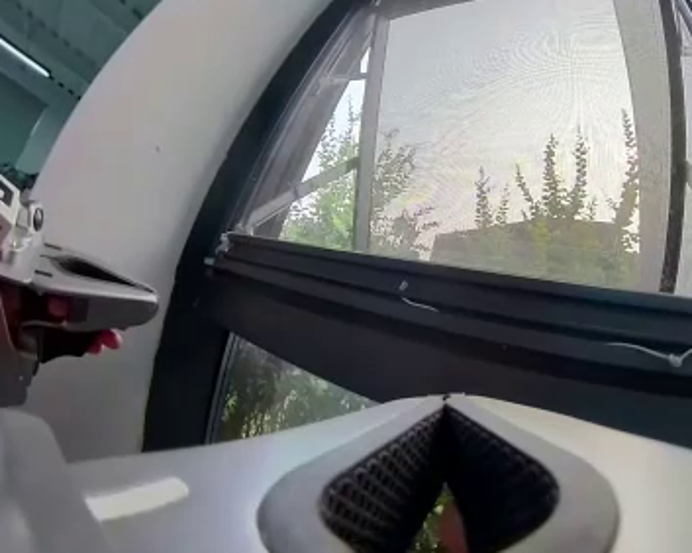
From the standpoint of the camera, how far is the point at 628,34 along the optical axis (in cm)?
29.4

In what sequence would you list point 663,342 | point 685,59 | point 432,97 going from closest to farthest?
point 663,342 < point 685,59 < point 432,97

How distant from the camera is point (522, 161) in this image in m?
0.482

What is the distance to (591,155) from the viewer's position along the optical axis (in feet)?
1.297

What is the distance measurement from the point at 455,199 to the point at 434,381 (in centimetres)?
45.6

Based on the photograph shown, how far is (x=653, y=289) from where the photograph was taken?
34.3 cm

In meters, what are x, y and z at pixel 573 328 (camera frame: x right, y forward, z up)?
(0.155, 0.168, -0.040)

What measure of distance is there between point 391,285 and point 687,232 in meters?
0.470

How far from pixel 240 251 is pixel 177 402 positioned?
0.288 meters

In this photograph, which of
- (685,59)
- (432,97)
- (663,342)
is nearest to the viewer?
(663,342)

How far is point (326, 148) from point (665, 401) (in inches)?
27.47

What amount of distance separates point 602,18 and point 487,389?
71.6cm

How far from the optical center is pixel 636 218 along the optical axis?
358mm

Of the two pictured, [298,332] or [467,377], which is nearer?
[467,377]

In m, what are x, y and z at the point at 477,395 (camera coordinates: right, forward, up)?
(0.096, 0.209, -0.095)

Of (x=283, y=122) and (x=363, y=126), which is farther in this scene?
(x=363, y=126)

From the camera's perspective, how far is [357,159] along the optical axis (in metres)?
0.699

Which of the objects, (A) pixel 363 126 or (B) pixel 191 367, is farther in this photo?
(A) pixel 363 126

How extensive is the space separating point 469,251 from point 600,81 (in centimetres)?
44.2

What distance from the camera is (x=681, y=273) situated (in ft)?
0.898

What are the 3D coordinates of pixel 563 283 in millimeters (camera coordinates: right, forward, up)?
(155, 178, -8)

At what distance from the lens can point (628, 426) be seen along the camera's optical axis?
0.444 ft

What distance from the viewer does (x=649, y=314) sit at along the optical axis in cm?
13.4
